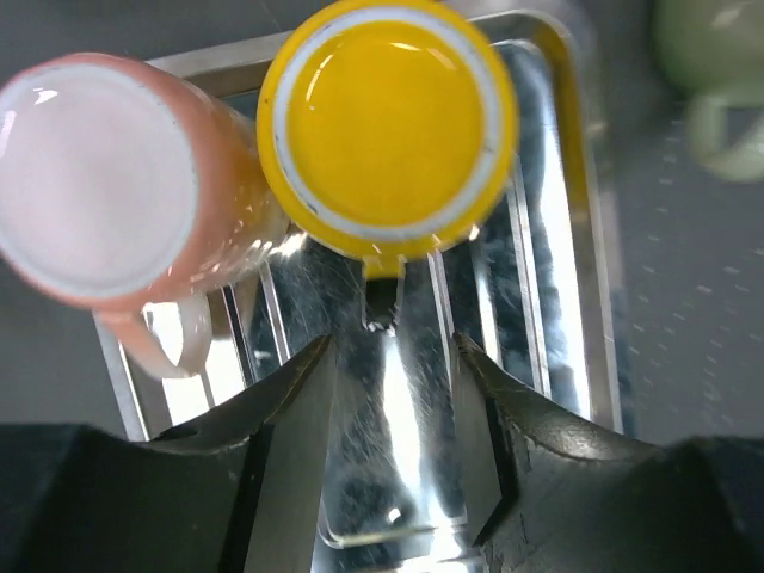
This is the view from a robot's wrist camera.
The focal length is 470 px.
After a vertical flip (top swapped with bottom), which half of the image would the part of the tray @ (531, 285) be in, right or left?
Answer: right
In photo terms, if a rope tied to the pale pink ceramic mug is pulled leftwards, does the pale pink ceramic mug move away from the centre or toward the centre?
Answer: away from the centre
